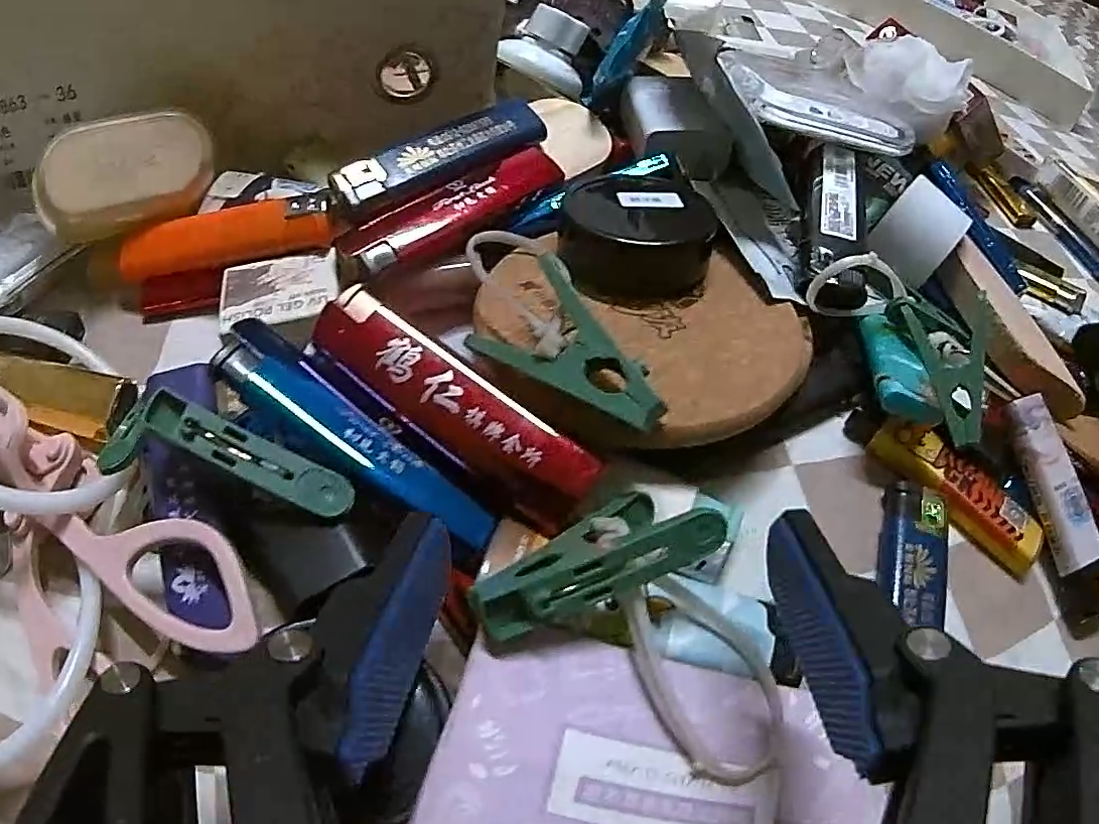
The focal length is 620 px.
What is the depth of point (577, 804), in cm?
9.6
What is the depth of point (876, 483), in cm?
17.6
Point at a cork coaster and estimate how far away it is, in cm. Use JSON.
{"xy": [723, 358], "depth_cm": 16.5}
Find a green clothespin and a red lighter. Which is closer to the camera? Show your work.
Green clothespin: at (203, 435), depth ~ 11.3 cm
Red lighter: at (433, 389), depth ~ 13.6 cm
Compare the depths: 11.3 < 13.6
Answer: green clothespin
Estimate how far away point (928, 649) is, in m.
0.072
